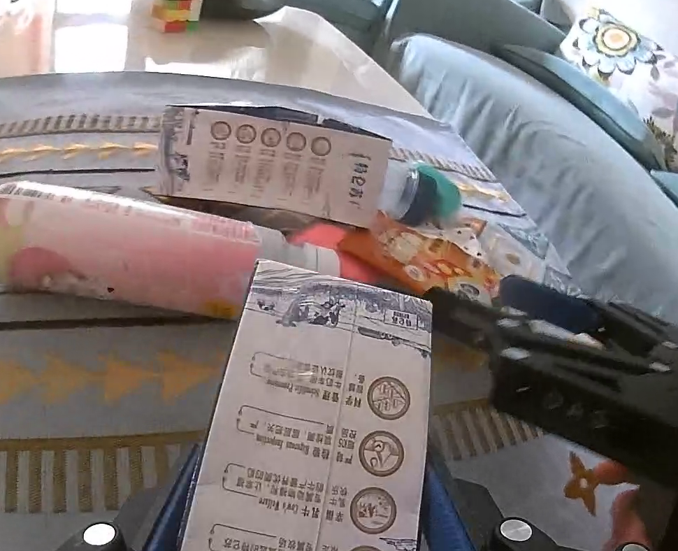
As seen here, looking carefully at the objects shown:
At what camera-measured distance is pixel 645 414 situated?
0.093 metres

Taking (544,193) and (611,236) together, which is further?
(544,193)

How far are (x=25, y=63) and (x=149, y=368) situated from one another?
1.429 feet

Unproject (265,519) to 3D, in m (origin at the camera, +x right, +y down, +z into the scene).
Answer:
(-0.016, 0.053, 0.082)

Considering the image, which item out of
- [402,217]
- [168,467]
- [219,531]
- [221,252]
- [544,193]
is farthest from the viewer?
[544,193]

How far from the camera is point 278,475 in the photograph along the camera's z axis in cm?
9.0

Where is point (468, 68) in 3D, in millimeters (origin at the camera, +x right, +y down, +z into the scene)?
(324, -524, 956)

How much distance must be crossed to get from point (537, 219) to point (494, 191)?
1.336ft

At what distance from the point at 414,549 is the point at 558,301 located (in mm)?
159

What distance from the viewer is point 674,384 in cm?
10.2

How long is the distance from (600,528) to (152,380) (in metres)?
0.259

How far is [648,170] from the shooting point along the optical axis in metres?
0.875

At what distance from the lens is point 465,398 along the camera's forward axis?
22.1 cm

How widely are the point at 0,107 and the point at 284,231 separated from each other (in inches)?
11.78

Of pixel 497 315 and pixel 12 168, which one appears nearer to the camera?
pixel 497 315

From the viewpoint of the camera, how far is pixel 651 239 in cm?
58.2

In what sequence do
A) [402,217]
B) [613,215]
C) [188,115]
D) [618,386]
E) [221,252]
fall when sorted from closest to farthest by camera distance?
1. [618,386]
2. [221,252]
3. [188,115]
4. [402,217]
5. [613,215]

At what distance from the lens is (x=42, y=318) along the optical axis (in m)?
0.165

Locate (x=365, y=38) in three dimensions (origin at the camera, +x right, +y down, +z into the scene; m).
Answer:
(0.099, -0.814, 1.314)

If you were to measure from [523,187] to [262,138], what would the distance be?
717mm

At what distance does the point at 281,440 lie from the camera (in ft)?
0.314

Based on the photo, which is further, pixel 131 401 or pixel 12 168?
pixel 12 168

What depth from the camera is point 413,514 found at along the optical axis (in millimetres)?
90
